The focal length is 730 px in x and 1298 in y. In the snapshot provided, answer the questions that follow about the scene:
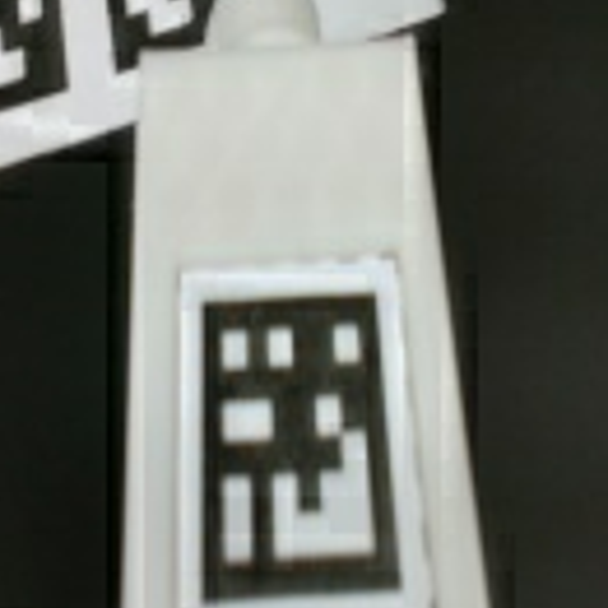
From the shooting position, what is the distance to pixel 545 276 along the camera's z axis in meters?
0.197

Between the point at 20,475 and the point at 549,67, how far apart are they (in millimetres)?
160

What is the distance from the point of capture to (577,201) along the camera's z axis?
0.674 ft

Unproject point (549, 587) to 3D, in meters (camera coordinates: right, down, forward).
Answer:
(0.056, 0.036, 0.172)

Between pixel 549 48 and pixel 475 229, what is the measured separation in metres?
0.046

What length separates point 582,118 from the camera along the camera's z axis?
0.214 meters

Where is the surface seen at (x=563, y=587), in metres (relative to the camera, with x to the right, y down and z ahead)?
(0.059, 0.036, 0.172)

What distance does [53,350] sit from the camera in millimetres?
181

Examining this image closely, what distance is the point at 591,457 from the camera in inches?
7.18

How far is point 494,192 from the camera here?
20.4 cm

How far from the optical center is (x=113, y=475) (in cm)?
17.2

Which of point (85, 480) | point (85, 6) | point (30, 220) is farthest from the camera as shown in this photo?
point (85, 6)

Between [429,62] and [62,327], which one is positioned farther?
[429,62]

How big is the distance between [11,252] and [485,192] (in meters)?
0.127

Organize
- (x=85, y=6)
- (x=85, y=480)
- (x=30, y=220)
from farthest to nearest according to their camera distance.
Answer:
1. (x=85, y=6)
2. (x=30, y=220)
3. (x=85, y=480)

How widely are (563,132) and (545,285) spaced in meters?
0.031

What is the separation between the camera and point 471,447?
0.181m

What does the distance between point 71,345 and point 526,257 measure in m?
0.119

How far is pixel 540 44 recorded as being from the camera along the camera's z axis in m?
0.222

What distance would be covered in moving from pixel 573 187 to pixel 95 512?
0.446 feet

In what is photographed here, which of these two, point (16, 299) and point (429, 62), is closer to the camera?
point (16, 299)

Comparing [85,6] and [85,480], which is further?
[85,6]

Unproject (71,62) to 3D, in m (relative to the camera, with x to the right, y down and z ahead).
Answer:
(-0.067, -0.039, 0.208)
